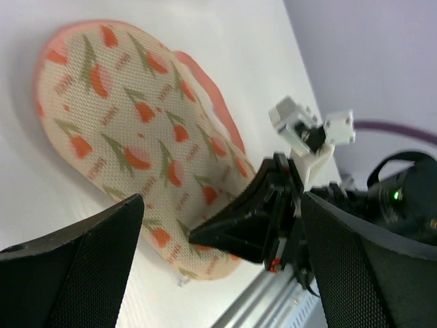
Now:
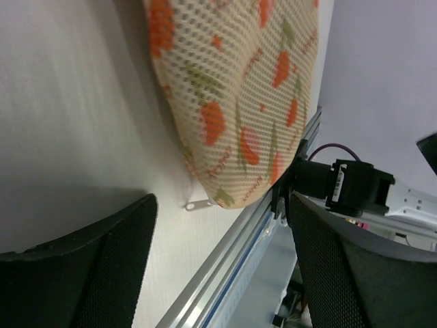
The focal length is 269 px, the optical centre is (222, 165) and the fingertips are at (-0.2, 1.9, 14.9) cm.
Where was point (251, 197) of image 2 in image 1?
[216, 271]
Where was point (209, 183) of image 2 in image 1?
[172, 266]
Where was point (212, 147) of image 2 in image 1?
[164, 248]
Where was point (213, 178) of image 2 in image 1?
[172, 263]
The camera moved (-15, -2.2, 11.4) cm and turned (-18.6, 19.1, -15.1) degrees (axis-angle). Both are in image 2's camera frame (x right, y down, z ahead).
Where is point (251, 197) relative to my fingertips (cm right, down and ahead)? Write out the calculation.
Match in image 1: (216, 271)
Lens distortion: small
Without the rotation = (216, 271) rotated by (18.6, -19.1, 15.1) degrees = (109, 166)
Disparity in x = 109 − 251 = -142 px
Pixels from centre = 109 − 222 = -113 px
Depth = (focal length × move right − pixels from centre × move ahead) / disparity = (269 × (-15) − (-113) × 11.4) / (-142) = (-4035 − (-1288.2)) / (-142) = -2746.8 / (-142) = 19.3 cm
Right of the camera = (x − centre x) × depth / focal length = (251 − 222) × 19.3 / 269 = 2.1 cm
Down from the camera = (y − centre y) × depth / focal length = (197 − 165) × 19.3 / 269 = 2.3 cm
From the fingertips = (right, down, depth) − fingertips = (2.1, 2.3, 19.3) − (-0.2, 1.9, 14.9) = (2.3, 0.4, 4.4) cm
Is that point where the fingertips would close? no
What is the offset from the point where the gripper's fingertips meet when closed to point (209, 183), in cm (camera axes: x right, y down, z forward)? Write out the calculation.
Match in image 1: (172, 266)
Lens distortion: small
Without the rotation = (172, 266) rotated by (18.6, -19.1, 15.1) degrees = (60, 152)
Disparity in x = 60 − 209 = -149 px
Pixels from centre = 60 − 222 = -162 px
Depth = (focal length × move right − pixels from centre × move ahead) / disparity = (269 × (-15) − (-162) × 11.4) / (-149) = (-4035 − (-1846.8)) / (-149) = -2188.2 / (-149) = 14.7 cm
Right of the camera = (x − centre x) × depth / focal length = (209 − 222) × 14.7 / 269 = -0.7 cm
Down from the camera = (y − centre y) × depth / focal length = (183 − 165) × 14.7 / 269 = 1.0 cm
From the fingertips = (right, down, depth) − fingertips = (-0.7, 1.0, 14.7) − (-0.2, 1.9, 14.9) = (-0.5, -0.9, -0.2) cm
Is that point where the fingertips would close? maybe
